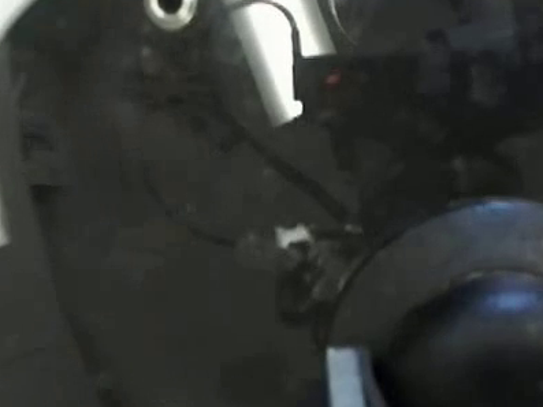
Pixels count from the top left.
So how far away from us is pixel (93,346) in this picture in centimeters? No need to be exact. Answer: Roughly 21 centimeters
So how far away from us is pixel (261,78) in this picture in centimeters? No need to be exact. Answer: Roughly 19 centimeters
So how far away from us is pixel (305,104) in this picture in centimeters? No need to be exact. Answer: Roughly 19 centimeters
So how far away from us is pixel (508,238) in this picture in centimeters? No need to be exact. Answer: Roughly 16 centimeters
